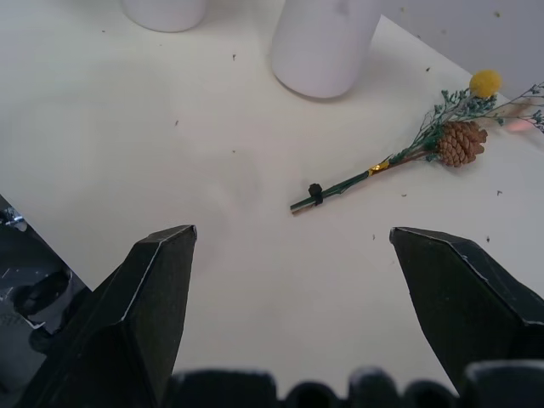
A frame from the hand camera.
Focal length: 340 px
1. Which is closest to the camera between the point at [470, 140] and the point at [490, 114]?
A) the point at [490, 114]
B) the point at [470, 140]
B
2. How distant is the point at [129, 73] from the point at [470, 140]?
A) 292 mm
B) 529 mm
A
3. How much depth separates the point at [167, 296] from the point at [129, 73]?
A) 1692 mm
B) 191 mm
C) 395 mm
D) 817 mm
B
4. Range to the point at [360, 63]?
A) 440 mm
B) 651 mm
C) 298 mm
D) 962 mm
C
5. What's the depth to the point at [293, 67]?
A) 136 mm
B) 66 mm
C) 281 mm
C
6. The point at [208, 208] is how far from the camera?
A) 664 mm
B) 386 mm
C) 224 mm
C
